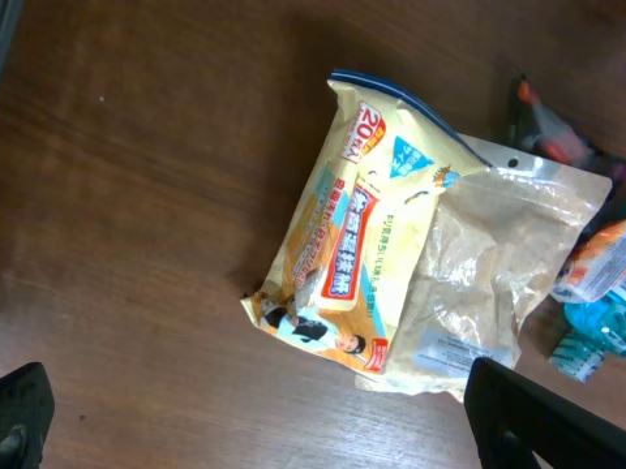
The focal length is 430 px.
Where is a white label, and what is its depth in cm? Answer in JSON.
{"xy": [445, 356], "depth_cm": 35.0}
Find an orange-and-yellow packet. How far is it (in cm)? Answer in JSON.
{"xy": [395, 156], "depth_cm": 29.6}
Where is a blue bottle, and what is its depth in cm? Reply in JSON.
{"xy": [616, 287], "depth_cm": 36.6}
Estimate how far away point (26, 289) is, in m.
0.319
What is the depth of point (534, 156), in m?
0.335
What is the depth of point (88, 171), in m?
0.313
